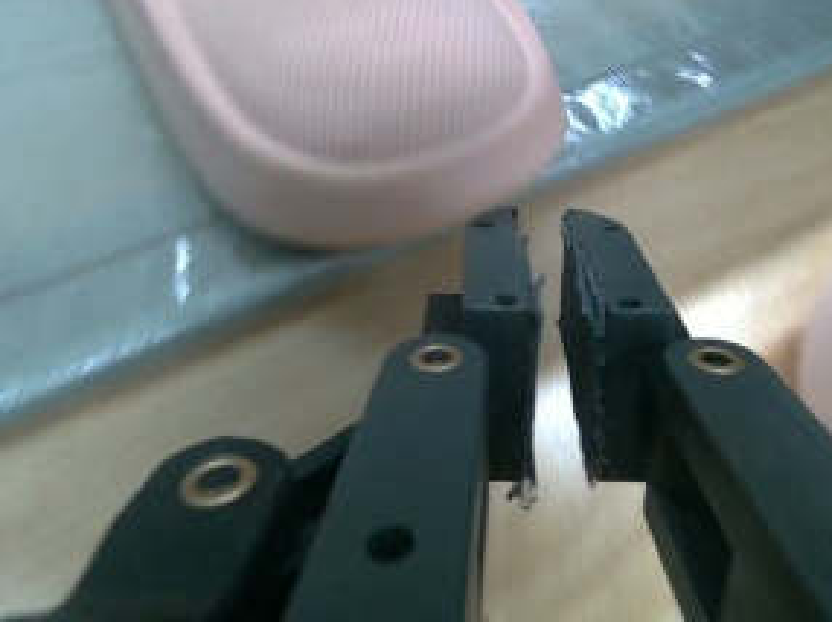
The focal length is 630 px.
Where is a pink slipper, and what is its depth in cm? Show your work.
Pixel: (350, 68)
Opposite edges: (149, 87), (557, 87)
Size in pixels = 557 - 149 = 408 px
Actual size ≈ 9.4 cm
Distance = focal length · actual size / size in pixels = 630 · 9.4 / 408 = 14.5 cm
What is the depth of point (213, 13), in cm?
14.2
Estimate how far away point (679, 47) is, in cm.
20.3
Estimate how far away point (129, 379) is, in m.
0.131
